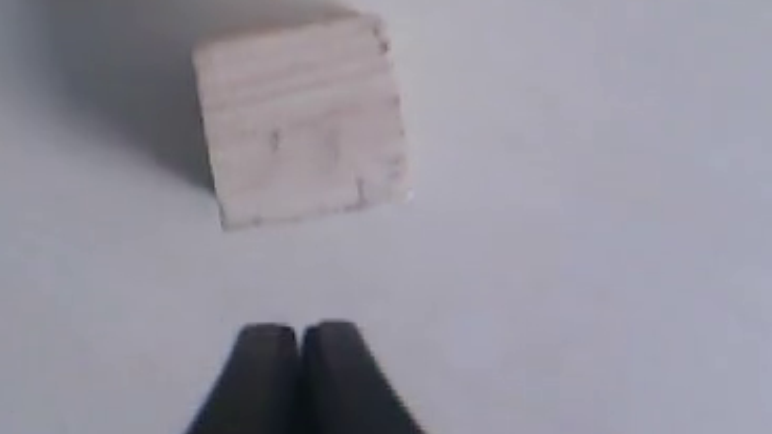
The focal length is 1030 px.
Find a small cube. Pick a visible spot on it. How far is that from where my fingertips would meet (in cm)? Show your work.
Where the fingertips would meet: at (301, 404), depth ≈ 12.0 cm
Small cube: at (301, 106), depth ≈ 26.2 cm
Forward = object depth − fingertip depth = 26.2 − 12.0 = 14.2 cm
Right of the fingertips ≈ 0.2 cm
Down from the fingertips ≈ -3.5 cm
Total distance = √(forward² + right² + down²) = √(14.2² + 0.2² + (-3.5)²) = 14.6 cm
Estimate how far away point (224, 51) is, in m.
0.26
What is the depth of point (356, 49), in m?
0.26
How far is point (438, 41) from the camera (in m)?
0.31
